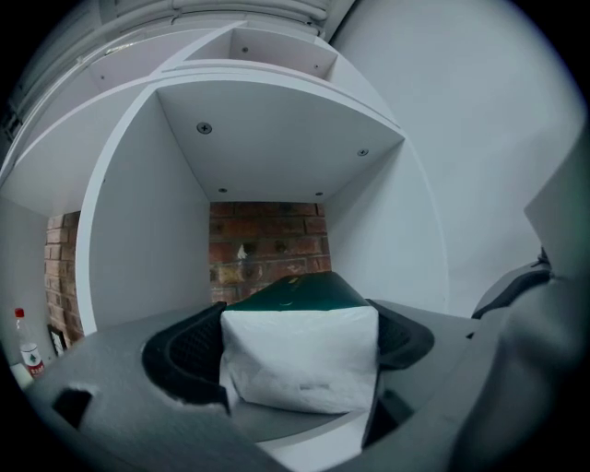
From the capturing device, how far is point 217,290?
30.1 centimetres

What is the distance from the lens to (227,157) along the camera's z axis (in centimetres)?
14.6

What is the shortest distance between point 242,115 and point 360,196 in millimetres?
201

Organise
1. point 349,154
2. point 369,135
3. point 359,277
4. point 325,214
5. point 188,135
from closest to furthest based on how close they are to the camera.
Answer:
point 188,135, point 369,135, point 349,154, point 359,277, point 325,214

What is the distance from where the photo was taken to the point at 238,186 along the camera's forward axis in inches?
8.49

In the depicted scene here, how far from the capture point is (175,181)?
0.11m

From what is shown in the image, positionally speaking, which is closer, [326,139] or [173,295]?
[173,295]

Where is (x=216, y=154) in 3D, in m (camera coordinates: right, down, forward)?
(-0.093, -0.096, 0.137)

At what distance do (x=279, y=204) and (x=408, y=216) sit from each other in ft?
1.04

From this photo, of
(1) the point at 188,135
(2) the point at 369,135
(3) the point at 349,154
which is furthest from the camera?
(3) the point at 349,154

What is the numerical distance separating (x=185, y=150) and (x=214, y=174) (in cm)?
5.7

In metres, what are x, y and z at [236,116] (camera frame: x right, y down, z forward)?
(-0.053, -0.107, 0.096)

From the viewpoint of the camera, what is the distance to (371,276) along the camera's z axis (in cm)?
20.4

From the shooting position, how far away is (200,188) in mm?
192

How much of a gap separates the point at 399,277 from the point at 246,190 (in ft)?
0.90

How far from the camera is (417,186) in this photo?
128mm

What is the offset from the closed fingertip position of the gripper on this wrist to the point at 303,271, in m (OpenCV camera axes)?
(0.015, 0.048, 0.274)

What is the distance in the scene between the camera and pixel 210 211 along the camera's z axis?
32.8cm

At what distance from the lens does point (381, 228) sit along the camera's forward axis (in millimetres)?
184

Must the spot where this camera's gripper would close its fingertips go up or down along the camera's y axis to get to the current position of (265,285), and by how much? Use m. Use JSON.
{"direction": "down", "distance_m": 0.075}

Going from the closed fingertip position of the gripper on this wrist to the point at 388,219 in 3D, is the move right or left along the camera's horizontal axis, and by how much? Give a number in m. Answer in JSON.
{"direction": "right", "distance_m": 0.121}

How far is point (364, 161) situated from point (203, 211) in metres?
0.27

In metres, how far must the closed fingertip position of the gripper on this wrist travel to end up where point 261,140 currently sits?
0.16

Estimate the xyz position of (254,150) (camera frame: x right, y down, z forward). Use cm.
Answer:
(-4.7, -9.9, 14.4)

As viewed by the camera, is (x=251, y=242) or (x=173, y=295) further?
(x=251, y=242)

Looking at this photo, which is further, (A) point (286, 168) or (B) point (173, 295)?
(A) point (286, 168)

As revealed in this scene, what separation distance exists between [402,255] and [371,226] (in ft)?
0.21
